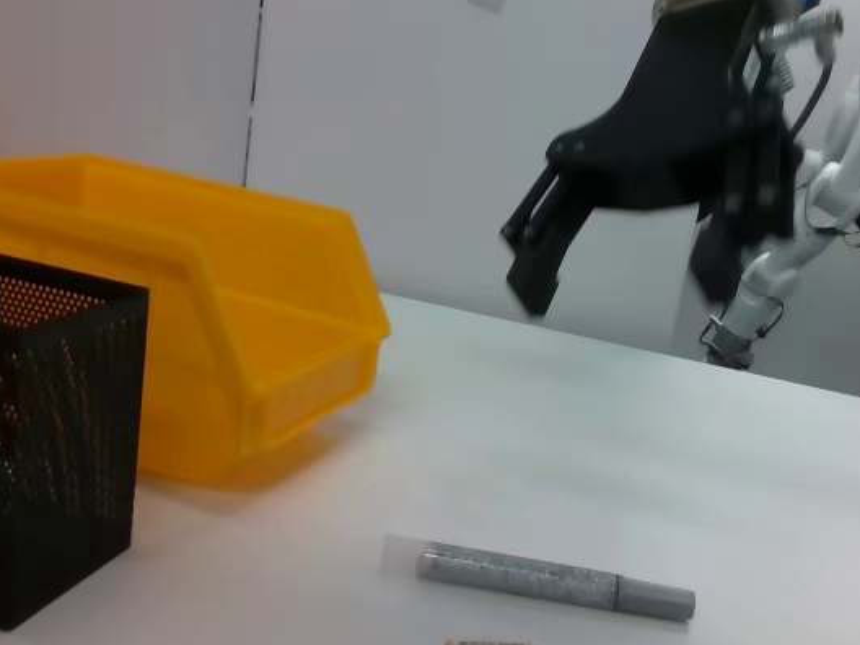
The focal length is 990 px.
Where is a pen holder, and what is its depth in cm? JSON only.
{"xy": [39, 347], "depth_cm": 32.8}
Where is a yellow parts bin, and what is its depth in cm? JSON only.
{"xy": [267, 316], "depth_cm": 56.3}
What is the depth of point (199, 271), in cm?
42.7
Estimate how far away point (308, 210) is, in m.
0.55
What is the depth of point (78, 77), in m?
0.65
